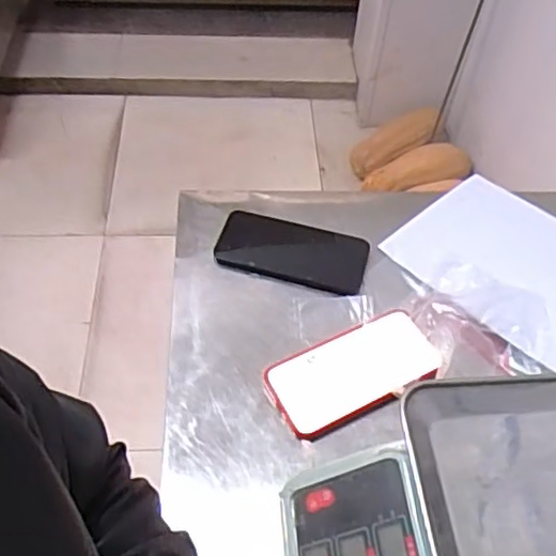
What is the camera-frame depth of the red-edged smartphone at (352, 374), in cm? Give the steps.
Opposite edges: (276, 409), (426, 338)
Real span across the view ≈ 15.5 cm
Span in the image = sqrt((426 - 276)^2 + (409 - 338)^2) = 166 px
Focal length ≈ 650 px
Distance = focal length * real span / span in the image = 650 * 15.5 / 166 = 60.7 cm
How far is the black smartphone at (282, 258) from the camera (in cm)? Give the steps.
Opposite edges: (219, 235), (365, 272)
Real span across the view ≈ 16.3 cm
Span in the image = sqrt((365 - 219)^2 + (272 - 235)^2) = 151 px
Distance = focal length * real span / span in the image = 650 * 16.3 / 151 = 70.2 cm
